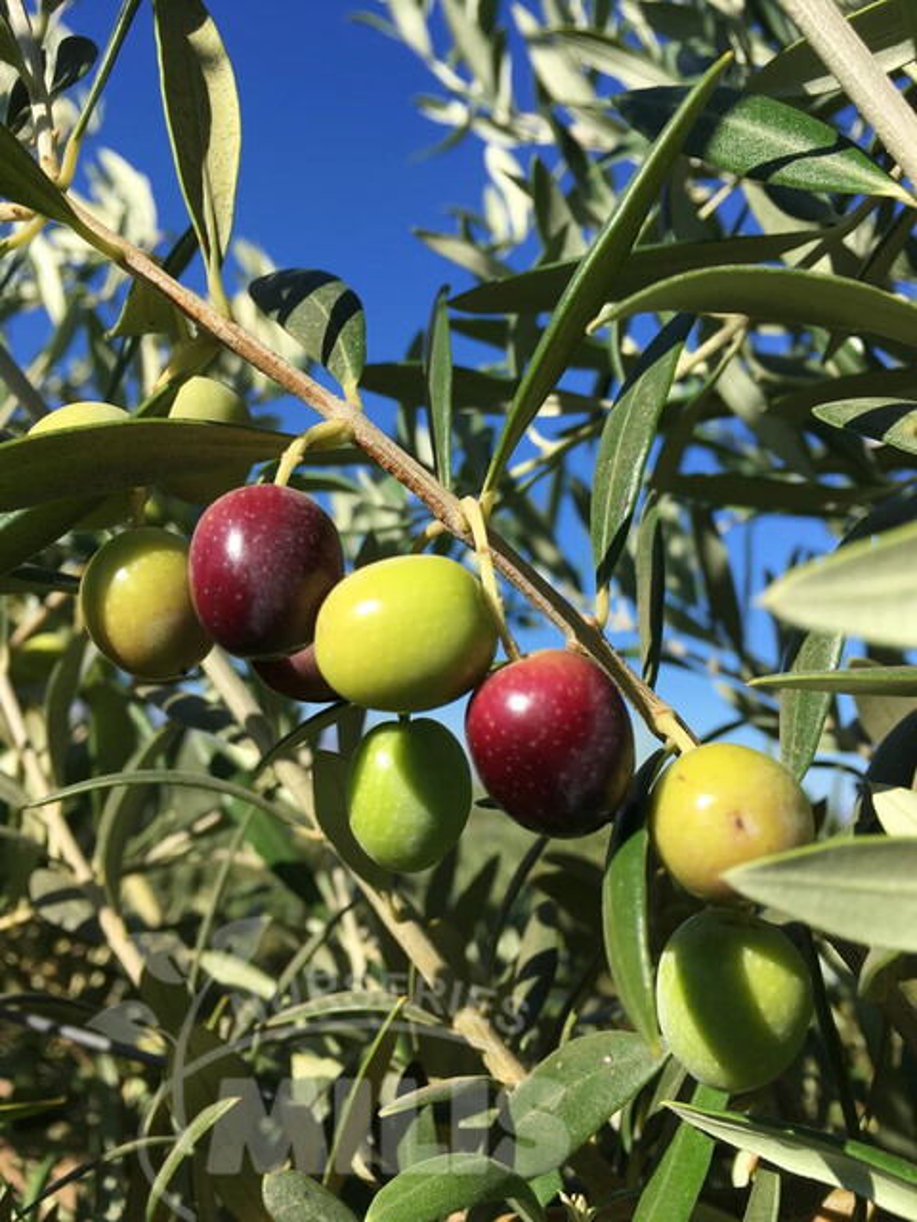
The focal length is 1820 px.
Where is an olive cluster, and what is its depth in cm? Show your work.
Pixel: (507, 722)
Edges: (42, 424), (810, 997)
Size in pixels = √((810 - 42)² + (997 - 424)²) = 958 px
Real size ≈ 11.2 cm
Depth = focal length · real size / size in pixels = 1820 · 11.2 / 958 = 21.3 cm
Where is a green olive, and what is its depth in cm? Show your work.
Pixel: (732, 999)
Edges: (717, 909), (749, 1089)
Size in pixels = √((749 - 717)² + (1089 - 909)²) = 183 px
Real size ≈ 2.1 cm
Depth = focal length · real size / size in pixels = 1820 · 2.1 / 183 = 20.9 cm
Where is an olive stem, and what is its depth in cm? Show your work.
Pixel: (398, 470)
Edges: (71, 201), (690, 734)
Size in pixels = √((690 - 71)² + (734 - 201)²) = 817 px
Real size ≈ 10.1 cm
Depth = focal length · real size / size in pixels = 1820 · 10.1 / 817 = 22.5 cm
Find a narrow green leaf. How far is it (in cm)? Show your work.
Pixel: (595, 275)
Edges: (484, 489), (725, 58)
Size in pixels = √((725 - 484)² + (489 - 58)²) = 494 px
Real size ≈ 5.7 cm
Depth = focal length · real size / size in pixels = 1820 · 5.7 / 494 = 21.0 cm
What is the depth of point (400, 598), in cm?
20.8
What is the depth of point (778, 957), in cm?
21.2
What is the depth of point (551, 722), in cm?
20.4
